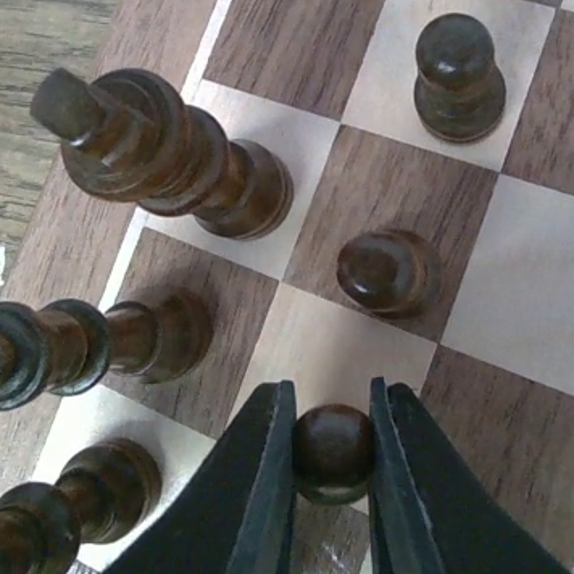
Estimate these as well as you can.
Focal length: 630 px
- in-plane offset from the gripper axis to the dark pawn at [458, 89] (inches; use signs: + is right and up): [1, 2]
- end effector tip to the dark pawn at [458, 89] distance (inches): 2
